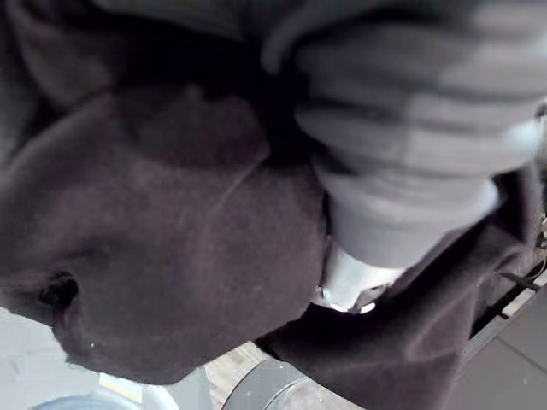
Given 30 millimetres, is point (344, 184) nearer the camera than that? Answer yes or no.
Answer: No
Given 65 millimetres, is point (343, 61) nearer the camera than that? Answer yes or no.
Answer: Yes
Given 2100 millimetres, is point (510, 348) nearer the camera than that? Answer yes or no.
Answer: Yes
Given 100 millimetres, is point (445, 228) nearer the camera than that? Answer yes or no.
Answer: Yes
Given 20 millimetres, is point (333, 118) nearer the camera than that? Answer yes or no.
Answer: No
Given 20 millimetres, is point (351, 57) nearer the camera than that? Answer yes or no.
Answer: No
